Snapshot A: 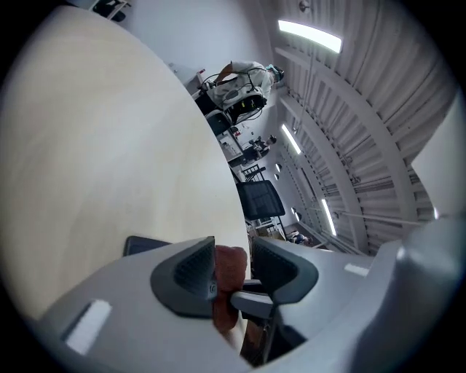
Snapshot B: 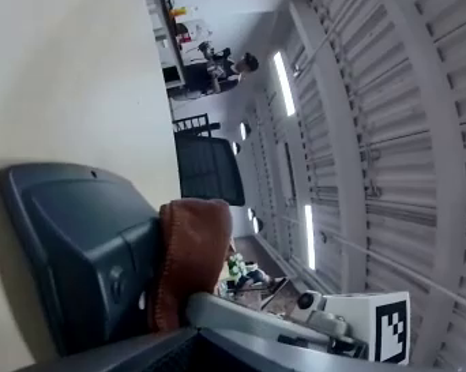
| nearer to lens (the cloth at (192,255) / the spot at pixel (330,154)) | cloth at (192,255) |
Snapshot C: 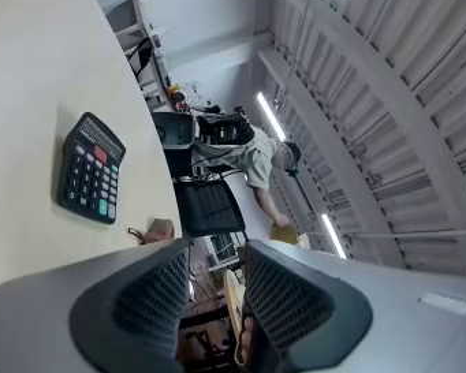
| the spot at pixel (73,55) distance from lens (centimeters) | 30 |
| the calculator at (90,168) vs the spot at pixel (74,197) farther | calculator at (90,168) |
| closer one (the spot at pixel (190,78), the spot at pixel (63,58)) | spot at pixel (63,58) |
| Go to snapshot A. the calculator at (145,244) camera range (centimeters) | 10 |
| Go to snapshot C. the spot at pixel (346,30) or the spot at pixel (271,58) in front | spot at pixel (346,30) |
